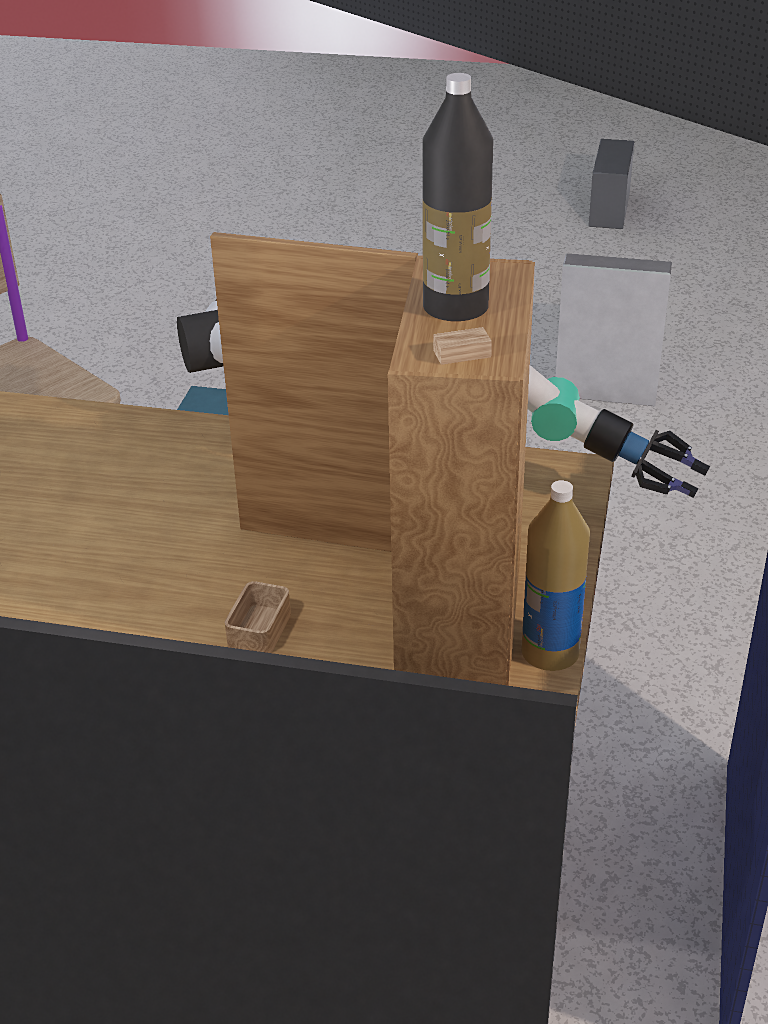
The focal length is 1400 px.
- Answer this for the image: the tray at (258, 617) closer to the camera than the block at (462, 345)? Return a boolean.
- False
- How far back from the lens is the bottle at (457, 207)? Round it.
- 1.7 metres
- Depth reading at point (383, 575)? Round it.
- 2.3 metres
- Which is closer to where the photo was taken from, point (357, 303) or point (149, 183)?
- Point (357, 303)
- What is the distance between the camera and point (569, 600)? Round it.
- 2.0 metres
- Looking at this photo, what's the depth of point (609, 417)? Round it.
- 2.3 metres
